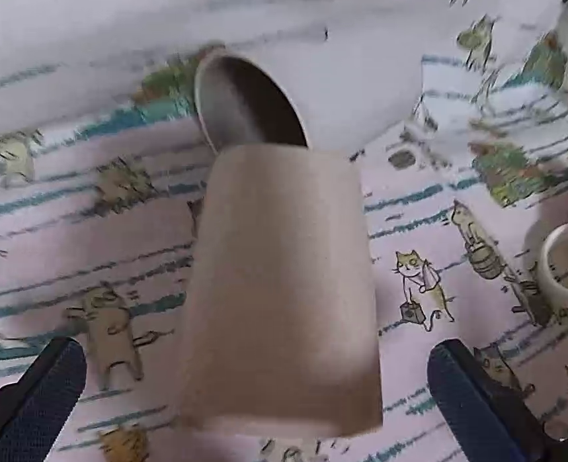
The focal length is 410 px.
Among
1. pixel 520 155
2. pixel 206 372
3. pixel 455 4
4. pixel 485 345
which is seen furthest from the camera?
pixel 520 155

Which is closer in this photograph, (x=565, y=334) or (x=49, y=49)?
(x=49, y=49)

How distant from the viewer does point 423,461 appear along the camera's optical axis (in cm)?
15.6

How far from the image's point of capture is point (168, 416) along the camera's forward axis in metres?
0.15

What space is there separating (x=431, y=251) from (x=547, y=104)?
28.8cm

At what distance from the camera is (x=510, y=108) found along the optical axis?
351 millimetres

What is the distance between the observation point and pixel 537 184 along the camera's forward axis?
0.27 m

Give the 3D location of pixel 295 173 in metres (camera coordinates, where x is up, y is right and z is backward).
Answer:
(0.021, 0.004, -0.147)

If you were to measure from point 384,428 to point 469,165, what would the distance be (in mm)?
188

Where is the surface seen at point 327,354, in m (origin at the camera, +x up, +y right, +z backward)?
(-0.036, 0.013, -0.114)

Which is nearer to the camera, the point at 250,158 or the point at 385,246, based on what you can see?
the point at 250,158

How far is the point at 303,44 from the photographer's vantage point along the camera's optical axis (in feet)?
0.57

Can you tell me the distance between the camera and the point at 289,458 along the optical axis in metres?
0.15

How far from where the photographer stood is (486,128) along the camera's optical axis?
0.31m

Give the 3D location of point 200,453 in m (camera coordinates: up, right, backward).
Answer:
(-0.093, -0.033, -0.148)

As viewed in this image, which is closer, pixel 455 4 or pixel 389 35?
pixel 389 35

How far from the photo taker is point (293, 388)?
107mm

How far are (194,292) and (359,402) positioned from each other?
6.1cm

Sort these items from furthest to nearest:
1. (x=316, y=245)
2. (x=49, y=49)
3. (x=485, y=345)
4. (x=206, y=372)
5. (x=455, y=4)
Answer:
(x=455, y=4) > (x=485, y=345) > (x=49, y=49) > (x=316, y=245) > (x=206, y=372)

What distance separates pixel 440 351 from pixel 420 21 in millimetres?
241

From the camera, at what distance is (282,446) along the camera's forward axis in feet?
0.51

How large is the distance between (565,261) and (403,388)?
0.15 m

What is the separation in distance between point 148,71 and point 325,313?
0.519ft
